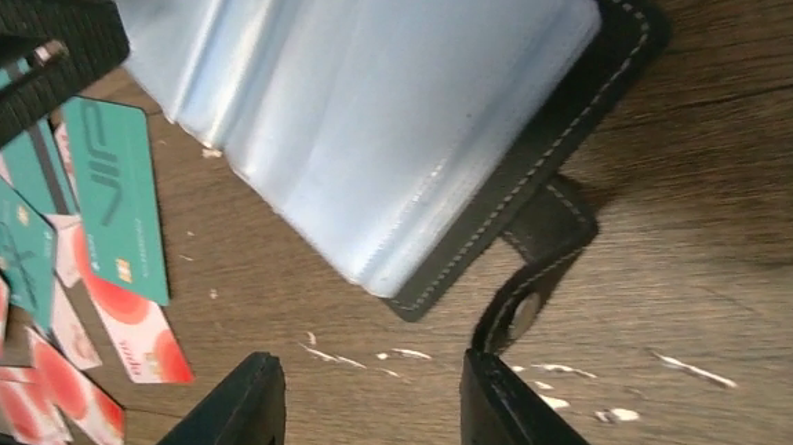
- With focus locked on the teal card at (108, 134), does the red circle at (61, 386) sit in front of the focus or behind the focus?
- behind the focus
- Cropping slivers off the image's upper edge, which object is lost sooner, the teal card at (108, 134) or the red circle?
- the teal card
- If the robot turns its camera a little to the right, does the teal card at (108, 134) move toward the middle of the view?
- no
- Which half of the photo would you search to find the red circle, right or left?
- left
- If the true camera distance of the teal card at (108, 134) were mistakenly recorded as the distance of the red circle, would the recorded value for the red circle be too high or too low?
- too low
